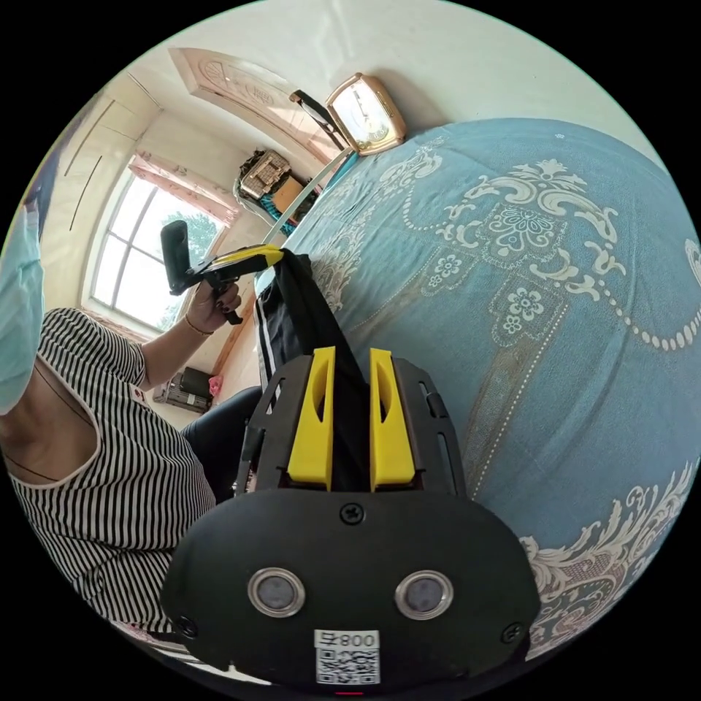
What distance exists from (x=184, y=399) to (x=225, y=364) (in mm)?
1229

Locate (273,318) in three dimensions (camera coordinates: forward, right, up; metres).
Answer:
(0.549, -0.216, 0.102)

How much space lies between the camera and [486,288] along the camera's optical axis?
0.200 metres

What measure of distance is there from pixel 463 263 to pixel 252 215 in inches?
128.99

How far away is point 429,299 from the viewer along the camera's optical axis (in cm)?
25.3

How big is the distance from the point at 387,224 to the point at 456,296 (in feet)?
0.902

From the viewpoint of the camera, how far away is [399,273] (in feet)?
1.026

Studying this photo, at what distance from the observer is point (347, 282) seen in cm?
40.8

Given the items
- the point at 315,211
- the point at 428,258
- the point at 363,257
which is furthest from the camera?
the point at 315,211

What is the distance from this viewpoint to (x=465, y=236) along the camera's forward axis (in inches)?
9.57

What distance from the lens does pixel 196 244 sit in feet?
7.929

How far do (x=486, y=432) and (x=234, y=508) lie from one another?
0.193 metres

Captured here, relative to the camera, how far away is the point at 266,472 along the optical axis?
58 millimetres

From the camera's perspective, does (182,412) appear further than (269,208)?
Yes

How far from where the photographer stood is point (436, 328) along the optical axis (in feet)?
0.760

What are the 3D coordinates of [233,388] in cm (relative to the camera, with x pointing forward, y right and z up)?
(260.2, -164.7, -46.5)

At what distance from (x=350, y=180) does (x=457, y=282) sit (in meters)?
0.854

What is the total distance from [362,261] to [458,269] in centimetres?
21.6

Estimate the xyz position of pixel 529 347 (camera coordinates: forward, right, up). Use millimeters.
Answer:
(150, 171, 7)

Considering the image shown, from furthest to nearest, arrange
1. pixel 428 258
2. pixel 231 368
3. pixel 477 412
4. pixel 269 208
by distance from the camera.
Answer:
pixel 231 368 → pixel 269 208 → pixel 428 258 → pixel 477 412

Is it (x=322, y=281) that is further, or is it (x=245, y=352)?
(x=245, y=352)

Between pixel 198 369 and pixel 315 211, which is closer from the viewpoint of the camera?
pixel 315 211

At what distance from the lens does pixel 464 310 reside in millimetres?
213
